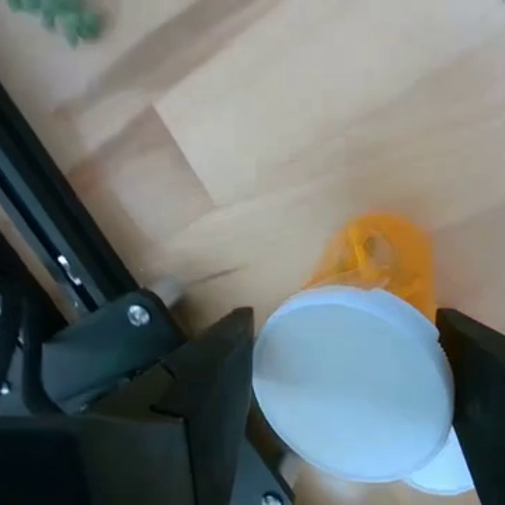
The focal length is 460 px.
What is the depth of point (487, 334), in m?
0.09
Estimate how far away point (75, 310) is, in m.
0.21
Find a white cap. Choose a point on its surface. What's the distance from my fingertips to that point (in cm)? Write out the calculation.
Where the fingertips would meet: at (346, 335), depth ~ 11.0 cm
White cap: at (351, 366), depth ~ 9.1 cm
Ahead = object depth - fingertip depth = 9.1 - 11.0 = -1.9 cm
Right of the fingertips ~ -0.1 cm
Down from the fingertips ~ 0.3 cm
Distance = sqrt(ahead**2 + right**2 + down**2) = sqrt((-1.9)**2 + (-0.1)**2 + 0.3**2) = 1.9 cm
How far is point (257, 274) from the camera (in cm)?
19.4
